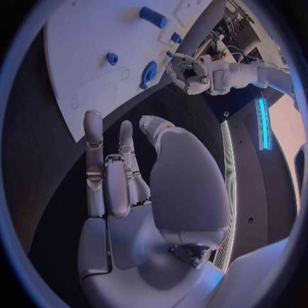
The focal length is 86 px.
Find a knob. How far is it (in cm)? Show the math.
Position in the image: (149, 71)
Opposite edges: (141, 89), (155, 62)
Apparent size = sqrt((155 - 141)**2 + (89 - 62)**2) = 30 px
Real size ~ 7.9 cm
Distance from the camera = focal length * real size / apparent size = 86 * 7.9 / 30 = 22.6 cm
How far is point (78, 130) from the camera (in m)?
0.13
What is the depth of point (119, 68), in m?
0.12
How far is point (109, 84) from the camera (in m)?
0.14
